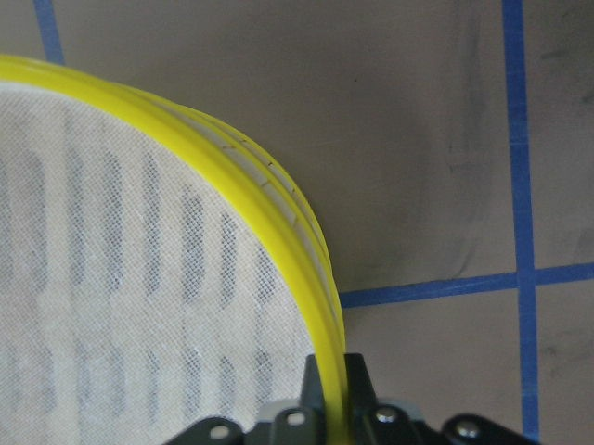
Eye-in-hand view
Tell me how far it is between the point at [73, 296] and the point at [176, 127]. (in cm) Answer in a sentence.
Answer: The segment joining the point at [73, 296] and the point at [176, 127] has a length of 8.8 cm.
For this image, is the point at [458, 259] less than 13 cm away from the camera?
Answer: Nope
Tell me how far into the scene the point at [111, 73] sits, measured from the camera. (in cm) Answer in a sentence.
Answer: Measured from the camera, the point at [111, 73] is 23.1 cm away.
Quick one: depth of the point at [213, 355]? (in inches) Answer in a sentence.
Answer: Along the camera's viewing axis, the point at [213, 355] is 6.5 in out.
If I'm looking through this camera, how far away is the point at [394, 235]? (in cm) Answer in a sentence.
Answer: The distance from the camera to the point at [394, 235] is 24.2 cm.
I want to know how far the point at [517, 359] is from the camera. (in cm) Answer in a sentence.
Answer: From where the picture was taken, the point at [517, 359] is about 25.3 cm away.
